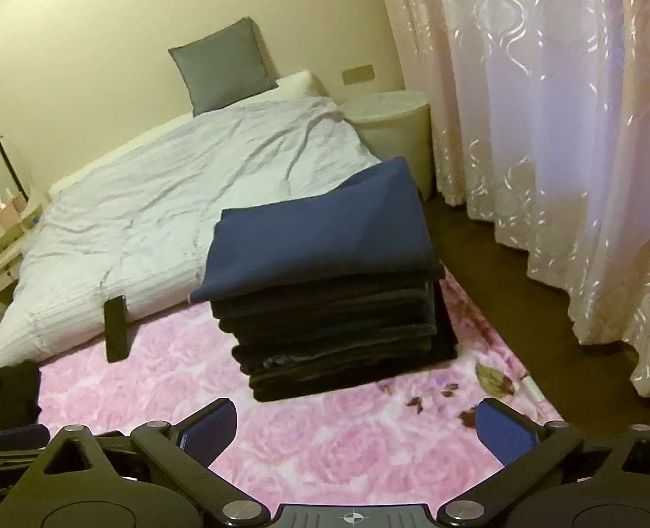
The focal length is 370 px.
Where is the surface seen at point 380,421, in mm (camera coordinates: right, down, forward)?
(80, 230, 517)

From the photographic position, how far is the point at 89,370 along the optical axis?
0.848 meters

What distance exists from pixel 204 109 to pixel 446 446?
5.211 ft

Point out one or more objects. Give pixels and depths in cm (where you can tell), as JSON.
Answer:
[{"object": "pink curtains", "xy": [606, 162], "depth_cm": 66.8}, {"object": "dark unfolded garment", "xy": [5, 400]}, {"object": "dark floor", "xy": [531, 313], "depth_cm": 111.6}, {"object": "round bedside table", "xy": [395, 126], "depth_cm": 155.0}]

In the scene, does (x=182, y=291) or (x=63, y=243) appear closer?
(x=182, y=291)

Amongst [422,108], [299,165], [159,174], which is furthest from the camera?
[422,108]

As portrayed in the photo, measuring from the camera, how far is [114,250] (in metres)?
1.038

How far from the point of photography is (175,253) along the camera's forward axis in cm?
91.9

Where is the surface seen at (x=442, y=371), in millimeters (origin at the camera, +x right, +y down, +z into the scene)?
(176, 160, 533)

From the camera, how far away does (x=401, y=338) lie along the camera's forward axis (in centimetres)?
52.7

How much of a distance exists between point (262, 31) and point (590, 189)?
1.491 m

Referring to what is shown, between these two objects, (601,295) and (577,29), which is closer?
(577,29)

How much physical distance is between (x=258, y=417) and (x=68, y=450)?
0.586m

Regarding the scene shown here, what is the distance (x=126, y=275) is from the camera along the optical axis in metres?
0.880

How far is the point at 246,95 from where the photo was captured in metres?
1.534

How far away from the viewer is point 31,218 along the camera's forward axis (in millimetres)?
1602

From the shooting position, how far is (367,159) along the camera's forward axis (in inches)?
39.17

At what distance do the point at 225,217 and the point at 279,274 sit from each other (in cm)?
21.0
